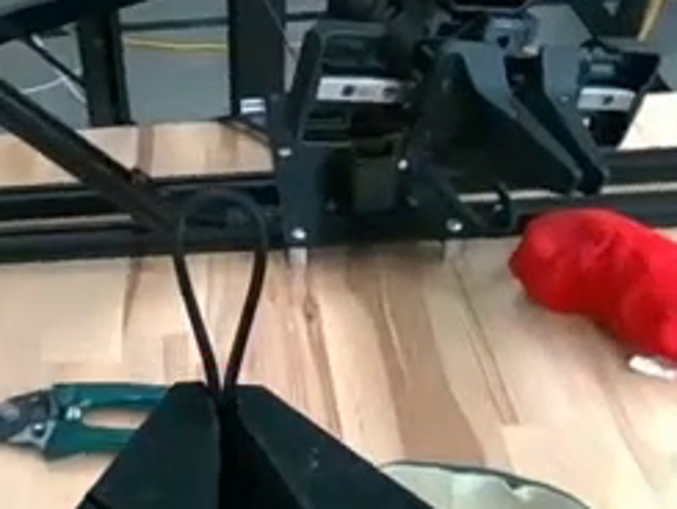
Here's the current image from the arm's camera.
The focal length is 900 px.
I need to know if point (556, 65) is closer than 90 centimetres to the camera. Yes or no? Yes.
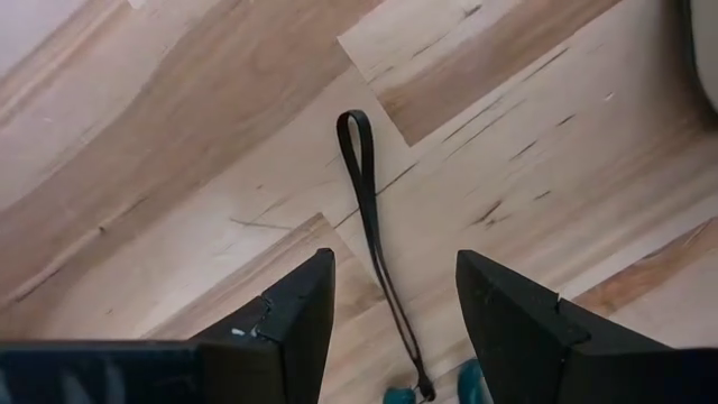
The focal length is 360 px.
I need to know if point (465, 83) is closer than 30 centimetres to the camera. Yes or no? Yes.
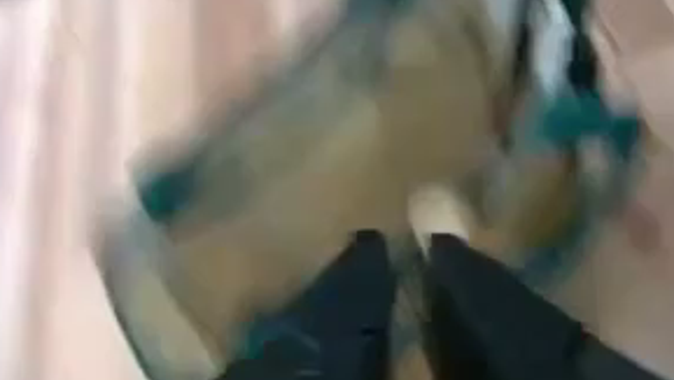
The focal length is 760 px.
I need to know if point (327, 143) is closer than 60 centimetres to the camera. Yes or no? Yes.
